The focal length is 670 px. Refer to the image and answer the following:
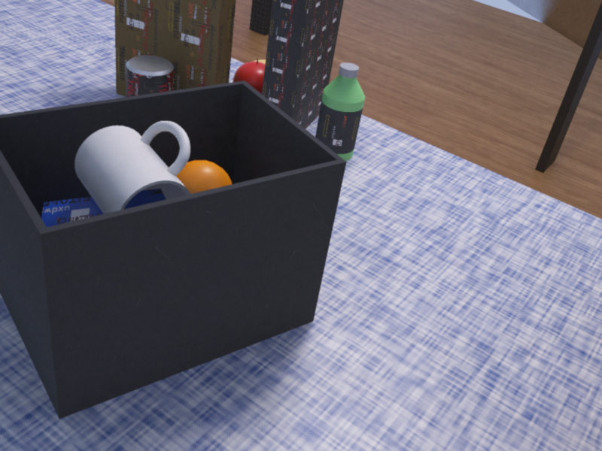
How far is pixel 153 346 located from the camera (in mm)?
658

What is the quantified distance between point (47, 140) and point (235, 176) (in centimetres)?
24.6

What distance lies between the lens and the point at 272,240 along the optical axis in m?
0.673

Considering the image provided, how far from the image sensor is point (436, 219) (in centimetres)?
101.9

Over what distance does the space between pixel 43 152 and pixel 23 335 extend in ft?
0.627

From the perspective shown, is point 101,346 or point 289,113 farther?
point 289,113

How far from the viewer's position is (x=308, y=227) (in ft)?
2.279

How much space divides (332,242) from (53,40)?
2.617 feet

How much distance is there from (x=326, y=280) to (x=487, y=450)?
11.32 inches

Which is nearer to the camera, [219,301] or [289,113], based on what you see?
[219,301]

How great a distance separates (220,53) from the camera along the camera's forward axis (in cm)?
110.5

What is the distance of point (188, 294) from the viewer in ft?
2.118

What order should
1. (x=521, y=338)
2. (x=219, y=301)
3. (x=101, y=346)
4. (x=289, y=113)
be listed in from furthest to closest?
(x=289, y=113) > (x=521, y=338) > (x=219, y=301) > (x=101, y=346)

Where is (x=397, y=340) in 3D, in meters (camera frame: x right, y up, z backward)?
(0.114, -0.136, -0.791)

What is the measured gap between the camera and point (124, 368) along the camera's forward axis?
25.67 inches

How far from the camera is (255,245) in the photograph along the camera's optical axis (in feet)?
2.173

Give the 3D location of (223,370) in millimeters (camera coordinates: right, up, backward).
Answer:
(-82, -155, -717)
